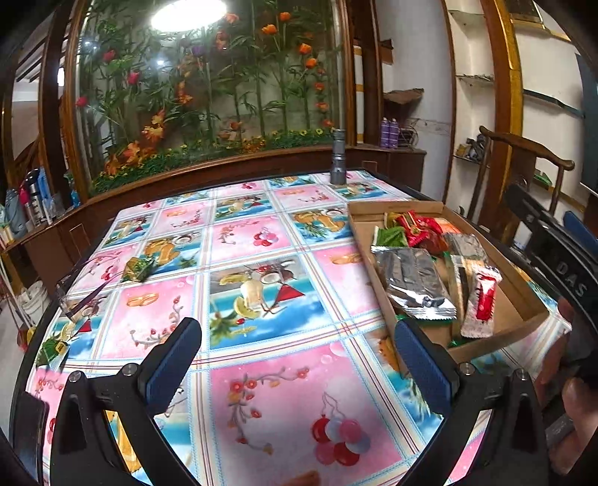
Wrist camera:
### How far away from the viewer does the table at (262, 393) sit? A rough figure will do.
0.16 meters

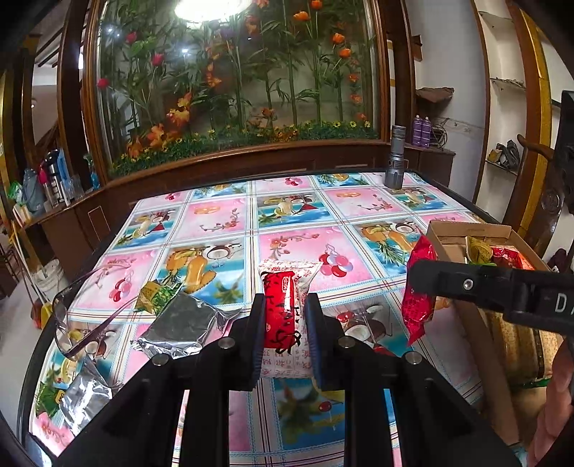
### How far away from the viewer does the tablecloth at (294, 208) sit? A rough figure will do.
0.40 meters

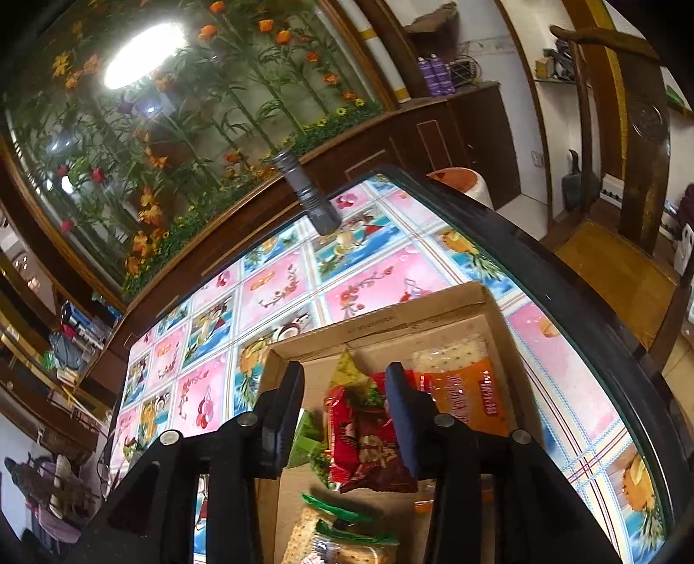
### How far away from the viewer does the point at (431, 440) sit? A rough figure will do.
0.07 meters

